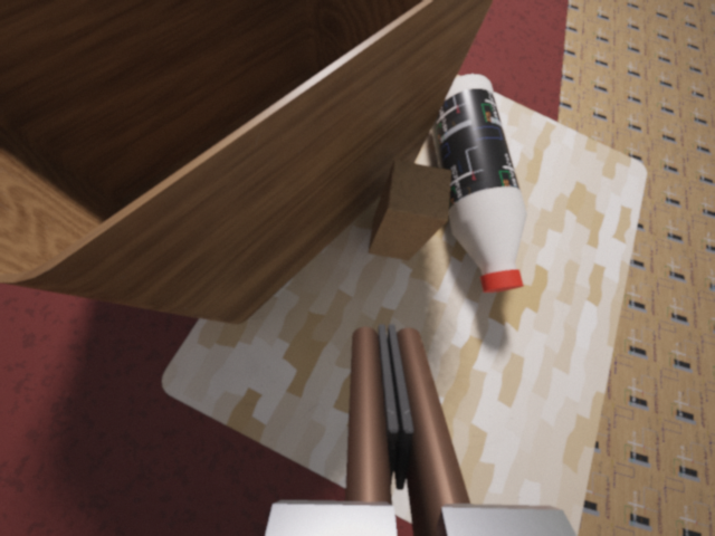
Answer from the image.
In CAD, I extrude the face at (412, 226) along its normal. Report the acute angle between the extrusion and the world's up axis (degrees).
90
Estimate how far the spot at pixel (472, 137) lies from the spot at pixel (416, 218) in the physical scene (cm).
11.1
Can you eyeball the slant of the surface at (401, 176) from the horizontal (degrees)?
0
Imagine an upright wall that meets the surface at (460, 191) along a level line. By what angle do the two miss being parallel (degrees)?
27
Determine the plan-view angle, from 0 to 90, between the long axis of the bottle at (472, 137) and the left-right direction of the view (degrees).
84
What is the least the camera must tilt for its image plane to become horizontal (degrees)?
16
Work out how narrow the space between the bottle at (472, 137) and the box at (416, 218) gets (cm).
2.7
